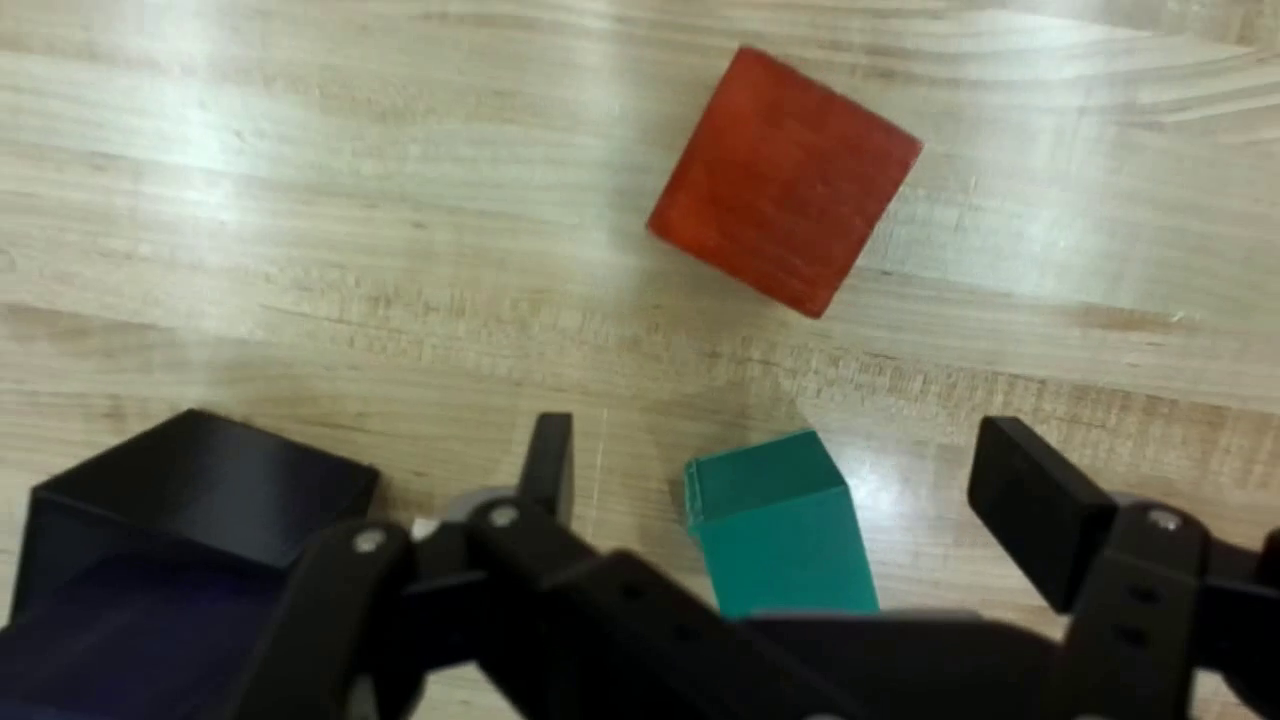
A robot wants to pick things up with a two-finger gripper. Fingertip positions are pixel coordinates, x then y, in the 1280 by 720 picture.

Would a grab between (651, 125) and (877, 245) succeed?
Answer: Yes

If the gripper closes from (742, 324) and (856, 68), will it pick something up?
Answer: Yes

